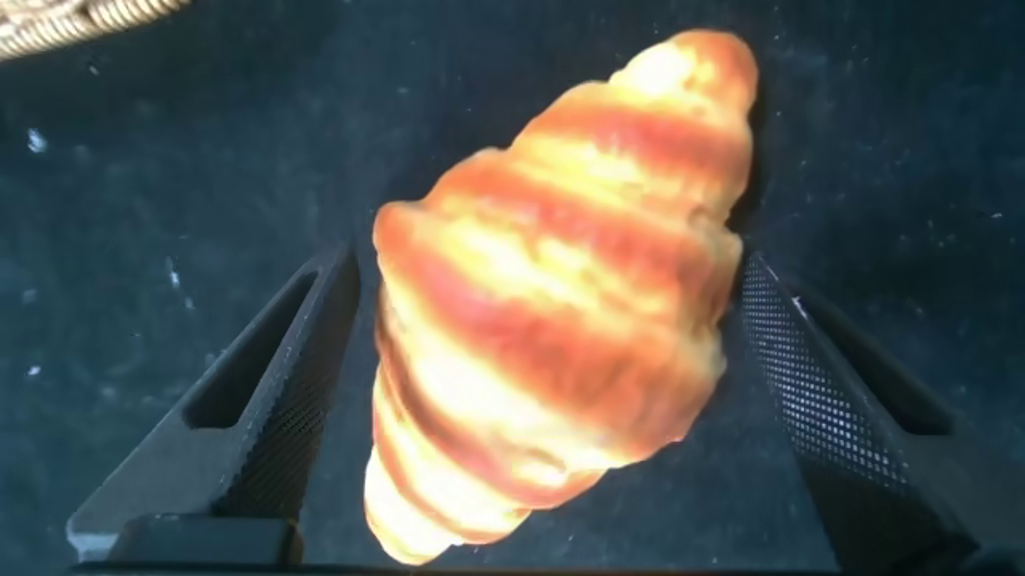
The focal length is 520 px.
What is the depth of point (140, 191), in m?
0.152
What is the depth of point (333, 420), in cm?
16.4
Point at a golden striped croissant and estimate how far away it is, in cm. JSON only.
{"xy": [561, 258], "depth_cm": 9.4}
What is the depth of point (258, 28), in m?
0.133
